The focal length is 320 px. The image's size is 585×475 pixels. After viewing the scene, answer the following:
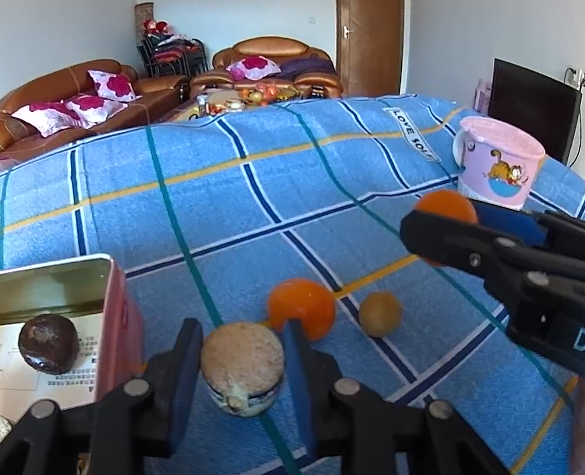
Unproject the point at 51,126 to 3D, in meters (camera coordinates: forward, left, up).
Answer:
(1.455, 1.454, 0.719)

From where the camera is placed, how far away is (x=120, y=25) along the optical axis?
2753 millimetres

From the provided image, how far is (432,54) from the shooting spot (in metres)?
2.93

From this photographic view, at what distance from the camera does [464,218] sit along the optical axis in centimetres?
13.2

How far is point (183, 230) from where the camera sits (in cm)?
23.8

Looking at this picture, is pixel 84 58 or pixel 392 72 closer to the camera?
pixel 84 58

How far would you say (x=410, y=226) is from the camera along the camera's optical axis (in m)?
0.13

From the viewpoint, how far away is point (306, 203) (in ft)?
0.92

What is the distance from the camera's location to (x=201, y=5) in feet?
10.14

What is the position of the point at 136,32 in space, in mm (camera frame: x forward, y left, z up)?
(3096, 1878, 2704)

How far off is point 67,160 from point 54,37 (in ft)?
10.10

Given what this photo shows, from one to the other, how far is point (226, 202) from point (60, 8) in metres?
3.38

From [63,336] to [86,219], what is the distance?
118 millimetres

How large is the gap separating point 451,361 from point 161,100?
9.645 ft

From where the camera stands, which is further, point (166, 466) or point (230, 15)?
point (230, 15)

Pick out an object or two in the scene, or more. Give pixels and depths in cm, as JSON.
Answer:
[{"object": "open pink tin", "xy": [120, 324], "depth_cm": 12.7}, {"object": "small brownish fruit", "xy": [379, 313], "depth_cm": 16.7}, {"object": "blue checked cloth", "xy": [231, 205], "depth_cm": 26.4}, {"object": "dark round fruit", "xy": [48, 343], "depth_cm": 12.6}]

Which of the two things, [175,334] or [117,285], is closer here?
[117,285]

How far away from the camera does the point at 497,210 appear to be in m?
0.14
